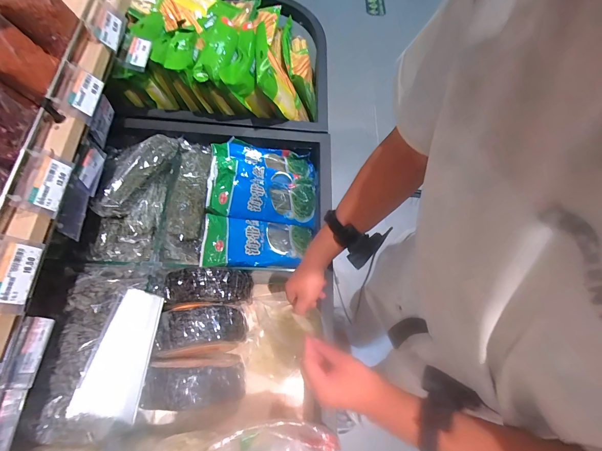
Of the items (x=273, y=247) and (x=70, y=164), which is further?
(x=273, y=247)

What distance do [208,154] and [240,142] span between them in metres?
0.09

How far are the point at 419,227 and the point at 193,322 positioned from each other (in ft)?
1.48

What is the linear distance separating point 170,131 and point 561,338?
0.84 metres

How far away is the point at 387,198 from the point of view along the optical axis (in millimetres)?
467

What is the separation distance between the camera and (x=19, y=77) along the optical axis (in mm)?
479

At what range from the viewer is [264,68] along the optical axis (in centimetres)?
72.6

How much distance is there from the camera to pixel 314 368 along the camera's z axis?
44.7 centimetres

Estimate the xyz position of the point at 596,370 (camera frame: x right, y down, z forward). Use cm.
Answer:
(19.7, 9.7, 20.4)

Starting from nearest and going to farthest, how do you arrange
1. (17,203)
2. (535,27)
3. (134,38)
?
(535,27) < (17,203) < (134,38)

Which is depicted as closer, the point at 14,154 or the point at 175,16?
the point at 14,154

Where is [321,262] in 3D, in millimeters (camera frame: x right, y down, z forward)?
(34, 62, 509)

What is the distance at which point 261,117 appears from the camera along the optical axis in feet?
2.75

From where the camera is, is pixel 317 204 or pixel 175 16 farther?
pixel 175 16

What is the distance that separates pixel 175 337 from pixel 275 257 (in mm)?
265

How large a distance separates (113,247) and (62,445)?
389mm

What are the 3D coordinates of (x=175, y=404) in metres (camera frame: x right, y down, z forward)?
(-0.221, 0.316, 0.539)

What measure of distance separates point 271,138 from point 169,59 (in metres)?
0.31

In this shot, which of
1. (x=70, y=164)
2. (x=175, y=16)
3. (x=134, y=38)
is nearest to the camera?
(x=70, y=164)

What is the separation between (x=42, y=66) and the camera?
511 millimetres

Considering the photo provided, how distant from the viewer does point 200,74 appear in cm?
72.6

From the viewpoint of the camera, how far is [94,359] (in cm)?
57.5

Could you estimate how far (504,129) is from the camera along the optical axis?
9.17 inches
